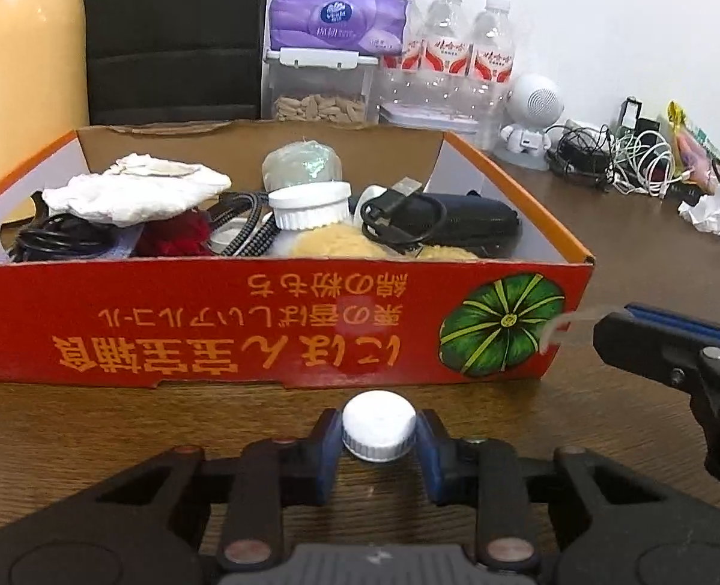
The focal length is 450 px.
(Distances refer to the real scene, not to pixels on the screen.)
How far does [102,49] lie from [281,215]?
14.79 inches

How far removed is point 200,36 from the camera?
15.56 inches

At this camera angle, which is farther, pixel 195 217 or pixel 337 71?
pixel 337 71

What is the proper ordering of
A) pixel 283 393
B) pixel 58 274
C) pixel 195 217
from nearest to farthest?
pixel 58 274 → pixel 283 393 → pixel 195 217

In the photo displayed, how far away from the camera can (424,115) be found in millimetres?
476

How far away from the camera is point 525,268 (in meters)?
0.174

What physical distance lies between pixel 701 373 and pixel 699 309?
0.286 m

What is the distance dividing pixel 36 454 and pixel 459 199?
24.2 centimetres

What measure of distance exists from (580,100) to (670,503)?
70.6cm

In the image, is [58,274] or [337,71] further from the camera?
[337,71]

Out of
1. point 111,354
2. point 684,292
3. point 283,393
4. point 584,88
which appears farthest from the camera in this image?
point 584,88

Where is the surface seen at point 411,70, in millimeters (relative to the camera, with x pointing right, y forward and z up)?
(61, 510, 278)

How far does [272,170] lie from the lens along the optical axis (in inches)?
12.64

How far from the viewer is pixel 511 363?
208mm

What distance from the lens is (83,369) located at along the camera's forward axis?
17.5 cm

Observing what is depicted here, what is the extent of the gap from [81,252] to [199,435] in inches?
4.10

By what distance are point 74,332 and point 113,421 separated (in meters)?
0.043

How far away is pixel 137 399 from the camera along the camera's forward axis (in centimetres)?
18.3

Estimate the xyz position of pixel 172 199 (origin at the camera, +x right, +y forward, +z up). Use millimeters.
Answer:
(-97, 214, 48)

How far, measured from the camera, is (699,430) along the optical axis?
0.631 ft

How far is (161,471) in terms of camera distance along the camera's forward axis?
83mm

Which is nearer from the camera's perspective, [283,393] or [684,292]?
[283,393]

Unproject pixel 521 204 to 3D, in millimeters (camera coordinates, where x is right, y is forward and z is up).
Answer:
(93, 245, 52)
